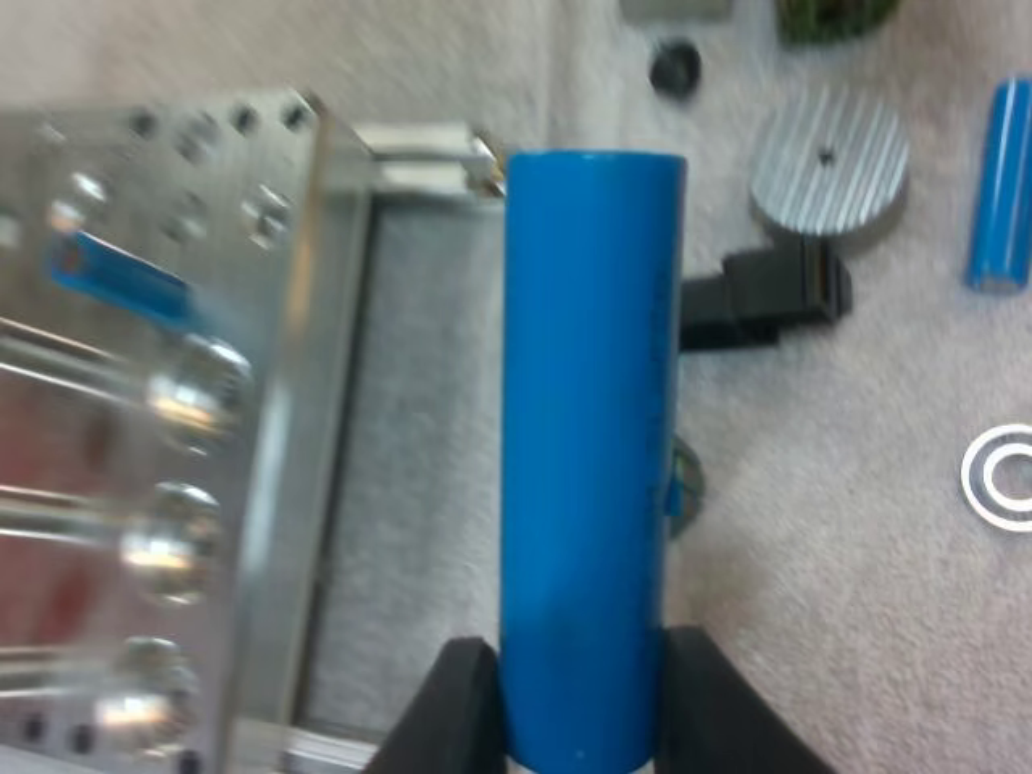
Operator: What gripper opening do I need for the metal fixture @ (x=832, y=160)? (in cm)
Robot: approx. 4.8 cm
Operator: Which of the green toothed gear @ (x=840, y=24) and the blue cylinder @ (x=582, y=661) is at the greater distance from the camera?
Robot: the green toothed gear
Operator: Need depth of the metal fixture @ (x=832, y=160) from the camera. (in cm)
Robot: approx. 31.0 cm
